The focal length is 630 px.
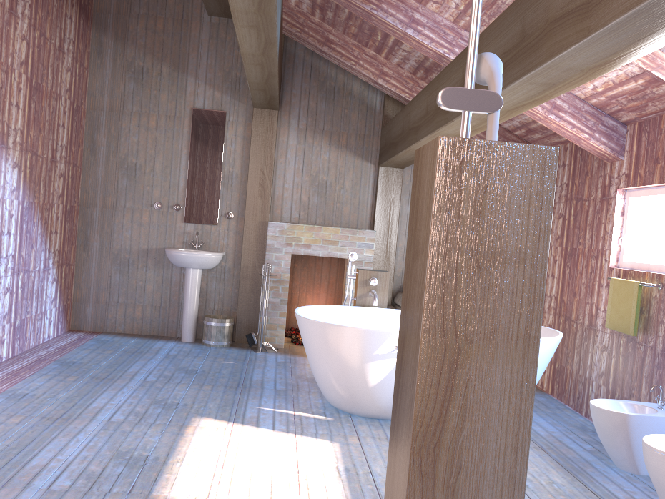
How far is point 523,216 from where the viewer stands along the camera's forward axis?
1.33m

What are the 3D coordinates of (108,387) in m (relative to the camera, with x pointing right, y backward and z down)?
(-1.61, -4.54, 0.99)

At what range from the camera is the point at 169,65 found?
658 cm

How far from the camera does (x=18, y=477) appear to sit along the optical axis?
291 cm

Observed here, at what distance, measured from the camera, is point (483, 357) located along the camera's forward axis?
1.34 meters

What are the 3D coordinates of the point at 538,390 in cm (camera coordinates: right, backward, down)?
(183, -564, 125)

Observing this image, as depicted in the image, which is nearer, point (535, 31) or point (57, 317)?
point (535, 31)

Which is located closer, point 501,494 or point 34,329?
point 501,494

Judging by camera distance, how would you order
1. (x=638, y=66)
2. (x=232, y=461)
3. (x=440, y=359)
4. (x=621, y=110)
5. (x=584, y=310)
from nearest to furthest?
(x=440, y=359) < (x=232, y=461) < (x=638, y=66) < (x=621, y=110) < (x=584, y=310)

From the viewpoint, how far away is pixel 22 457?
3156 millimetres

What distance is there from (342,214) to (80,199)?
8.96 feet

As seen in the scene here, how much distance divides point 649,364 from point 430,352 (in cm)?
338

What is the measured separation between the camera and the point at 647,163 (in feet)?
14.2

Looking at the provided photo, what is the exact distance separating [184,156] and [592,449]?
15.4 ft

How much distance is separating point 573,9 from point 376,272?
10.7 feet

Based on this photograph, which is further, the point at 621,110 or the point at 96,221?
the point at 96,221

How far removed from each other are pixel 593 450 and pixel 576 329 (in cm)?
130

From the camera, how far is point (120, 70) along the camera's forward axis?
6.55 meters

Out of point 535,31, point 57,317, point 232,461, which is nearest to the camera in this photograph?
point 535,31

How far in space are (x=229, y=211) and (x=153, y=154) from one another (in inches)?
38.8

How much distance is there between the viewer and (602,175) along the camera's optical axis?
4960mm

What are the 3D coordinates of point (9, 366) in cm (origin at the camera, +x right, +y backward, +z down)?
(-251, -491, 91)

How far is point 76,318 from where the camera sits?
6603 millimetres
